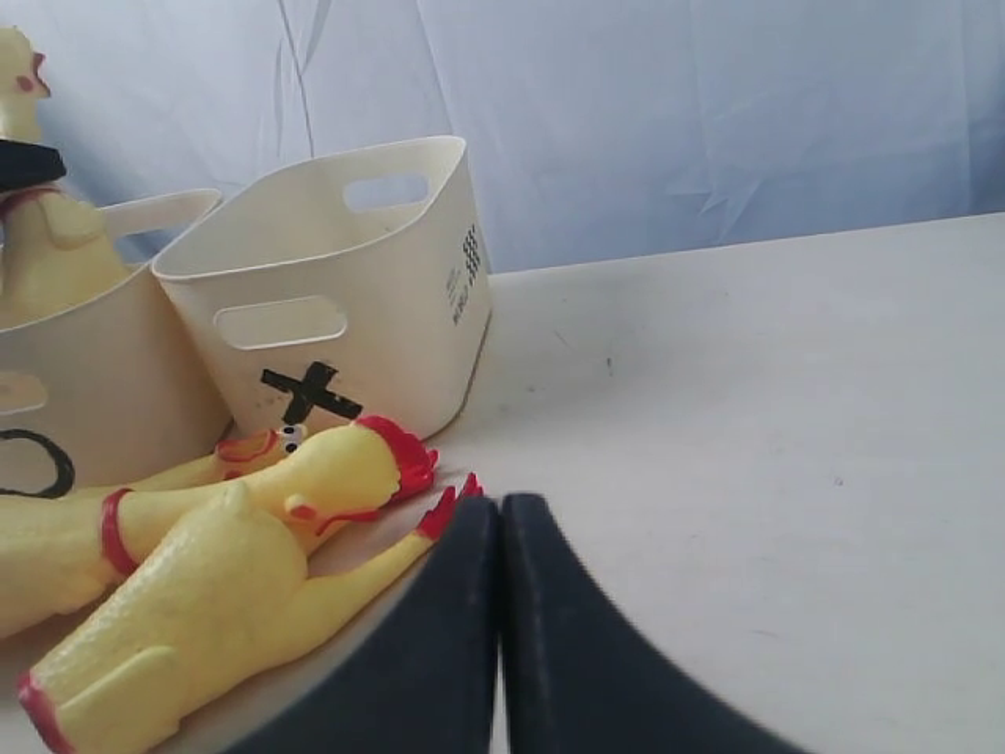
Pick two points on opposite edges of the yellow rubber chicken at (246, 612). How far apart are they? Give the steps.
Actual size ≈ 7.9 cm
Edges: (176, 526), (286, 661)
Apparent size = √((286 - 176)² + (661 - 526)²) = 174 px
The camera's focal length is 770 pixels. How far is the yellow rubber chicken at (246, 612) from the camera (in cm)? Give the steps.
Distance = focal length × actual size / apparent size = 770 × 7.9 / 174 = 35.0 cm
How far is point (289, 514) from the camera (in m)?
0.369
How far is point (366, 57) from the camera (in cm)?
76.1
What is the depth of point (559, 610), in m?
0.082
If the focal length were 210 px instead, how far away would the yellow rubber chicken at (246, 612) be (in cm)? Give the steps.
Distance = focal length × actual size / apparent size = 210 × 7.9 / 174 = 9.5 cm
